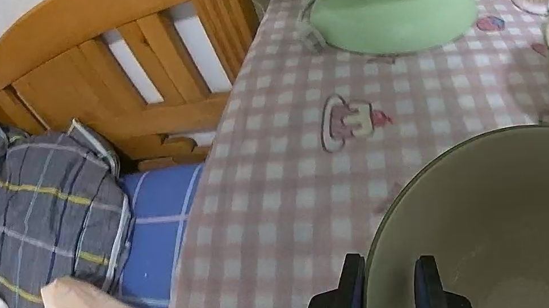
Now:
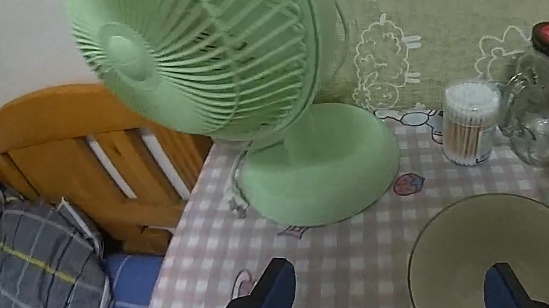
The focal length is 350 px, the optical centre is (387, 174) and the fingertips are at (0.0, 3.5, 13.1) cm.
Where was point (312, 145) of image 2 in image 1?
out of view
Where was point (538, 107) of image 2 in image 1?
out of view
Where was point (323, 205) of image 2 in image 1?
[411, 35]
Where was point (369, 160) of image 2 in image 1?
[451, 0]
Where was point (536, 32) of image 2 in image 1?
out of view
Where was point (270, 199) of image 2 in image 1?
[351, 33]
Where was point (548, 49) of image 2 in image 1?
out of view
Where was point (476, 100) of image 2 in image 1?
out of view
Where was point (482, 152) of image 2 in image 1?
out of view
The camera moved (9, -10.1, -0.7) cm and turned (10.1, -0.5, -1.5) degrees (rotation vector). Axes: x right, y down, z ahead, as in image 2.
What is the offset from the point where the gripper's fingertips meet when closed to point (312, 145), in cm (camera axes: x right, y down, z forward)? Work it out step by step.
In image 1: out of view, so can't triangulate
Depth ≈ 34.5 cm
Right of the camera = (x - centre x) × depth / focal length = (312 - 387) × 34.5 / 350 = -7.4 cm
Down from the camera = (y - centre y) × depth / focal length = (145 - 174) × 34.5 / 350 = -2.9 cm
From the fingertips = (right, down, depth) - fingertips = (-7.4, -2.9, 34.5) - (0.0, 3.5, 13.1) = (-7.4, -6.4, 21.4) cm
If I closed now, would that point be between the fingertips? no
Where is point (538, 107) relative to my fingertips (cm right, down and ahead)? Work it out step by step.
In image 1: out of view, so can't triangulate
Depth ≈ 30.5 cm
Right of the camera ≈ 14.3 cm
Down from the camera ≈ -6.3 cm
From the fingertips = (right, down, depth) - fingertips = (14.3, -6.3, 30.5) - (0.0, 3.5, 13.1) = (14.3, -9.8, 17.4) cm
If I closed now, would that point be between the fingertips? no
